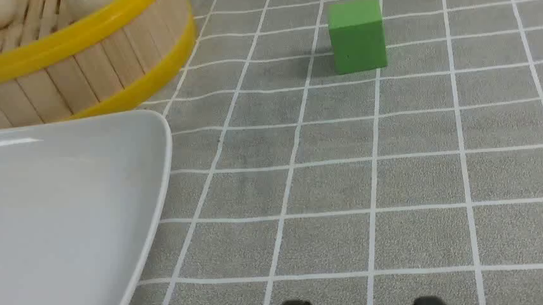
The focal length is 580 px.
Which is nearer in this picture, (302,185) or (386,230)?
(386,230)

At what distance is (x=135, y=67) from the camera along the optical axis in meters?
0.415

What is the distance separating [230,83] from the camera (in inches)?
16.58

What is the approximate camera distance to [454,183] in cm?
29.4

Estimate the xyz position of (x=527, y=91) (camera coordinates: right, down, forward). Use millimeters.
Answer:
(154, -37, 337)

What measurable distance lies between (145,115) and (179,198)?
58mm

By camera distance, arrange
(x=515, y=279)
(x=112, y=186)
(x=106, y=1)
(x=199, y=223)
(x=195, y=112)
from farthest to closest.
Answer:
(x=106, y=1)
(x=195, y=112)
(x=112, y=186)
(x=199, y=223)
(x=515, y=279)

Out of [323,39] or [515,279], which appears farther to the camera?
[323,39]

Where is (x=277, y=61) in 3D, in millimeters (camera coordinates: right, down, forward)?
(5, -67, 430)

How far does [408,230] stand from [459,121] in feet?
0.294

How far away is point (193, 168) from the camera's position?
1.169ft

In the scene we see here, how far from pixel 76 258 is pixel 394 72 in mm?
227

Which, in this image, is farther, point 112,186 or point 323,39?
point 323,39

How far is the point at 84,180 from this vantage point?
1.178ft

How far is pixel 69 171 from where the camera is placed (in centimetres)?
36.9

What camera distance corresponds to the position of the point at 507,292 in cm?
23.8

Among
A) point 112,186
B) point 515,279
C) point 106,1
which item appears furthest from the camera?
point 106,1

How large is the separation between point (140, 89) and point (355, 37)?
15.6 cm

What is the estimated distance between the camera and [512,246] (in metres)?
0.255

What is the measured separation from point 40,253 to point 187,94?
0.154 meters

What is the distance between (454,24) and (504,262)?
21.8 cm

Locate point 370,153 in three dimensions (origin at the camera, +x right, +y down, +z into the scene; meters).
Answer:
(0.057, 0.000, 0.328)

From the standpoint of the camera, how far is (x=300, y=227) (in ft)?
0.977
